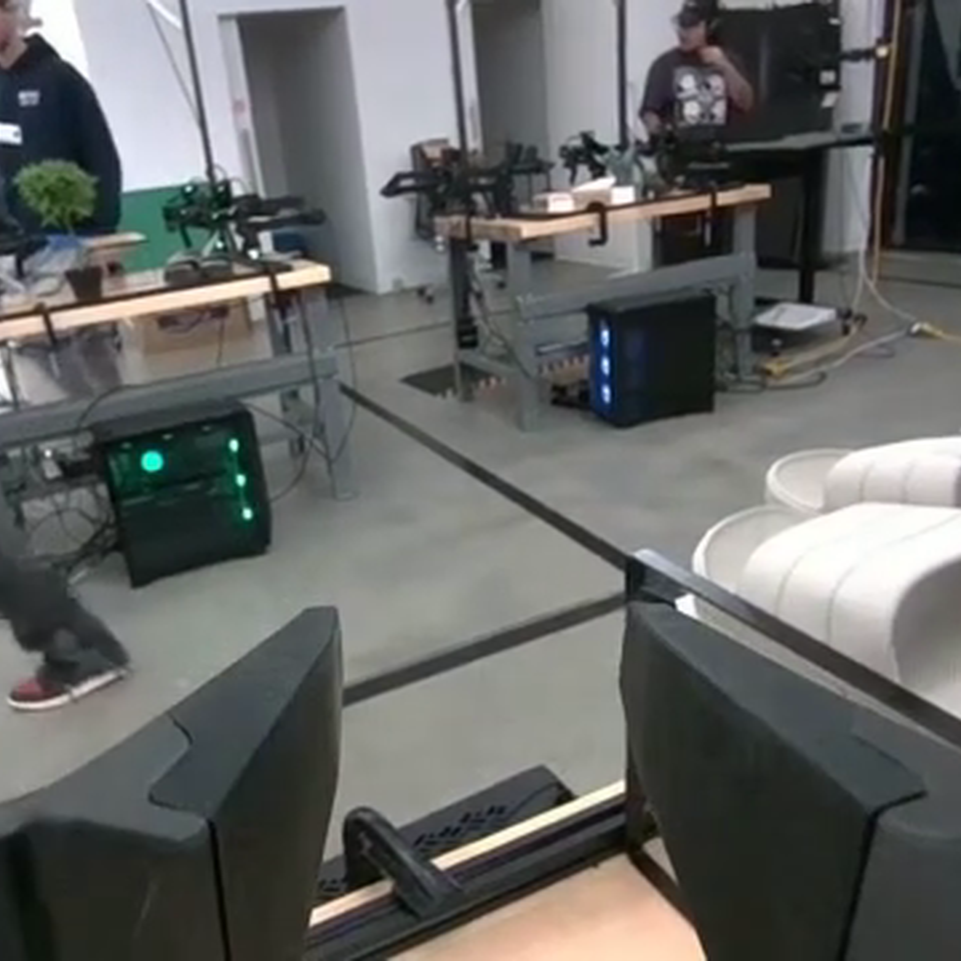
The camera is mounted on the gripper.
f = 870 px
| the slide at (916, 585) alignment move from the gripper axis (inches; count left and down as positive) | (-6.6, 3.0) |
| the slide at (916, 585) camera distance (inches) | 11.5 |
